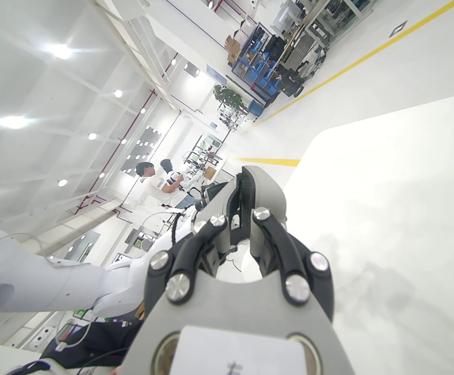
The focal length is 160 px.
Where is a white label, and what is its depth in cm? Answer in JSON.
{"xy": [204, 351], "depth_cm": 4.5}
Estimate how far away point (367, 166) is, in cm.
36.5
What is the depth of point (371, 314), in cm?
22.8
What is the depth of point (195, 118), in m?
6.589
